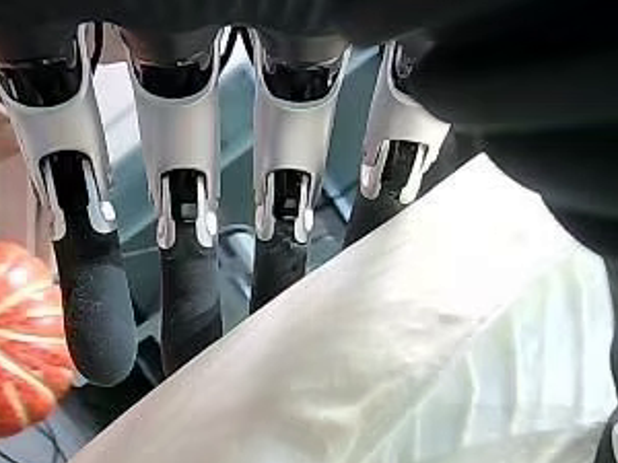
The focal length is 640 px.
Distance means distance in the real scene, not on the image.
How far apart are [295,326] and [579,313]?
0.05 metres

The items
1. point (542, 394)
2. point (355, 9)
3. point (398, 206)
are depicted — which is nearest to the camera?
point (355, 9)

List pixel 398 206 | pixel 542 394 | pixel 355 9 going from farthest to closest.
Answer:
pixel 398 206
pixel 542 394
pixel 355 9

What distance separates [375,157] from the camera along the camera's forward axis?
14.2 cm

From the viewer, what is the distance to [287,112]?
13.0 centimetres

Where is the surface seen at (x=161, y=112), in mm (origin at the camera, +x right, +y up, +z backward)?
(-29, 23, -130)

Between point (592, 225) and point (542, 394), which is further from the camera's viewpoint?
point (542, 394)

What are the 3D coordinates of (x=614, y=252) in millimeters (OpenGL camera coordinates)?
(34, -3, -77)

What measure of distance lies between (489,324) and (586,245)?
0.111 feet

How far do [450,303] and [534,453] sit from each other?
2.8 cm

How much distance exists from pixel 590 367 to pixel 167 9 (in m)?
0.09

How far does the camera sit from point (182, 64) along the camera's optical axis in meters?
0.12

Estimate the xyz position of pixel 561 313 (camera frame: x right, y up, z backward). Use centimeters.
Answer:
(4.4, -1.5, -11.9)

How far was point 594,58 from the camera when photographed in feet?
0.20

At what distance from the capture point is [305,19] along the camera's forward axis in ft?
0.27

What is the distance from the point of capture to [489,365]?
107 mm

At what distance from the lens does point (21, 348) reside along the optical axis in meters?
0.51

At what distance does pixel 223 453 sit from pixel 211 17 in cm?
6.0

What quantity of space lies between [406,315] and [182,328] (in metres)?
0.06

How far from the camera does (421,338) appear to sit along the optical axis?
4.20 inches

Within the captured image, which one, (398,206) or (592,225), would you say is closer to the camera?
(592,225)

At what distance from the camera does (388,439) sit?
0.313 feet

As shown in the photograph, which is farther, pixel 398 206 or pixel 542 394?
pixel 398 206
